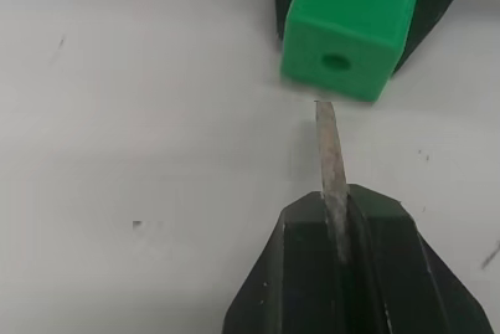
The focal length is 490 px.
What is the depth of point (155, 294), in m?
0.114
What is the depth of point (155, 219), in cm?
12.4
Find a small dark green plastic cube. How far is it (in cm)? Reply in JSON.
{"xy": [354, 3], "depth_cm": 12.2}
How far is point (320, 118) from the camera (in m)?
0.125
